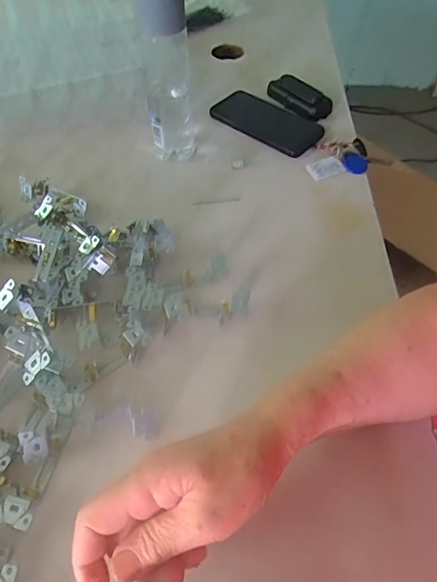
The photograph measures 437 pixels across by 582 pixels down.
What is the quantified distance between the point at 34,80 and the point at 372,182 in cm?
82.1

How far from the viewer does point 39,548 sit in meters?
0.321

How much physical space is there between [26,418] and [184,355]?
149 millimetres

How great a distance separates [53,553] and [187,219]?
362 mm

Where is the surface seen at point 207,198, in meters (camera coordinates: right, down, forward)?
(-0.014, -0.117, 0.538)

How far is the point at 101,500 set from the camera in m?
0.254

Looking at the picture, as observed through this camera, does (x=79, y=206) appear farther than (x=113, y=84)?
No

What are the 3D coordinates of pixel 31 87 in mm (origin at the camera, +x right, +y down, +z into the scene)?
(-267, -291, 606)

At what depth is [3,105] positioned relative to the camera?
598 millimetres

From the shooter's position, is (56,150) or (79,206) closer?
(79,206)

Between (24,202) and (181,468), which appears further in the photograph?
(24,202)

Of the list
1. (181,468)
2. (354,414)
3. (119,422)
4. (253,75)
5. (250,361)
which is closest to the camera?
(181,468)

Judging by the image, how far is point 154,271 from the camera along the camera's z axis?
47.2 cm

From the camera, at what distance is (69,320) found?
0.437m

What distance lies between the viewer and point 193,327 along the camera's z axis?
0.436 m

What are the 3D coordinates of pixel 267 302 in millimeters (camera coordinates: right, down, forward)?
(52, 12, 446)

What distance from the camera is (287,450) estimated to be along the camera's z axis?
11.06 inches

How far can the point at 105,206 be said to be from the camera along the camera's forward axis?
547 mm

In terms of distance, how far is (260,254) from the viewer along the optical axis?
49.3 centimetres

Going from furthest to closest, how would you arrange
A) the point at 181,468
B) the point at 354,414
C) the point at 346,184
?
the point at 346,184, the point at 354,414, the point at 181,468

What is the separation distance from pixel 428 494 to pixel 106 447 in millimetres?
262

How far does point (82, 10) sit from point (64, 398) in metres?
0.705

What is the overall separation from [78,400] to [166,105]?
1.269 feet
